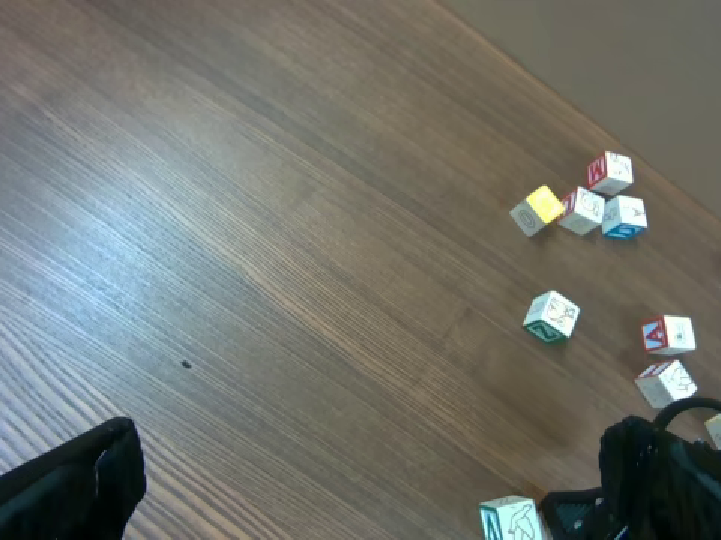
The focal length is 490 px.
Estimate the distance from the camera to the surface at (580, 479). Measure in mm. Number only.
384
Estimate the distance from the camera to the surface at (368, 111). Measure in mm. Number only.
461
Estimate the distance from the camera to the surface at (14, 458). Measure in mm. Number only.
305
